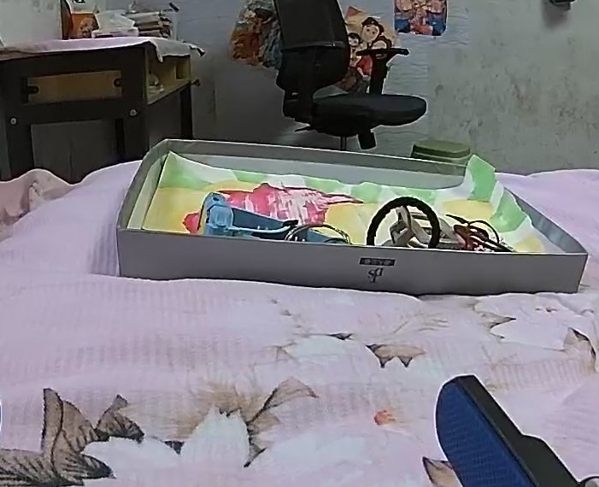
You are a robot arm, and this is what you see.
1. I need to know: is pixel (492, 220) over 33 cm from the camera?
yes
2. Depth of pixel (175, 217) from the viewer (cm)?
42.0 cm
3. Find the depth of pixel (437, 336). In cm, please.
28.5 cm
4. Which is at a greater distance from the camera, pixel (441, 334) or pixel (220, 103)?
pixel (220, 103)
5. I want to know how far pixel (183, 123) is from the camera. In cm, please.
221.9 cm
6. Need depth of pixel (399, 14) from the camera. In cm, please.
219.8 cm
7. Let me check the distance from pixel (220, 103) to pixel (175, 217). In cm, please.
195.3 cm
